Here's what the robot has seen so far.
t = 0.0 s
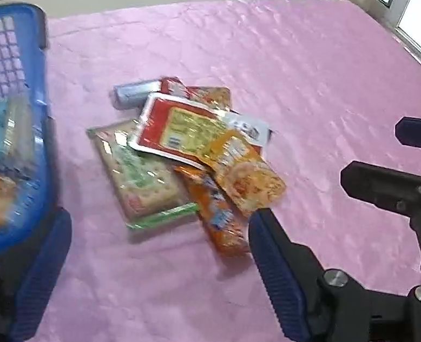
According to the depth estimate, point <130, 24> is 18.4 inches from the camera.
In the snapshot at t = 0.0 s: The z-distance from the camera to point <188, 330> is 9.8 inches.
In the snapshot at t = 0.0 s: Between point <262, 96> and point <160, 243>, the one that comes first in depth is point <160, 243>.
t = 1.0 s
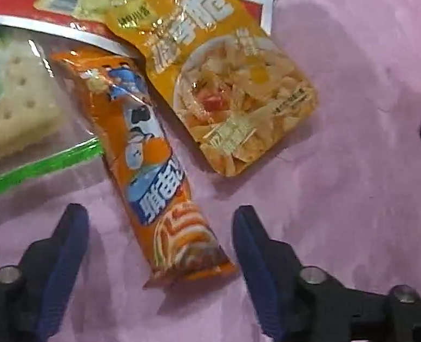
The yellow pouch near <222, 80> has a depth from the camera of 5.5 inches.
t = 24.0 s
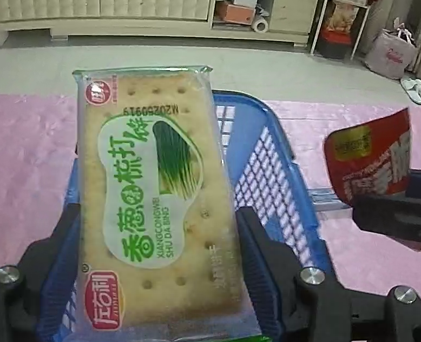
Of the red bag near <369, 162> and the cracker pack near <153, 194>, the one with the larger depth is the red bag.
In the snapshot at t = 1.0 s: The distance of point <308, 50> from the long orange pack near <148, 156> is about 4.4 inches.
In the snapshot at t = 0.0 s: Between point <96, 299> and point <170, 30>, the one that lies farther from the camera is point <170, 30>.
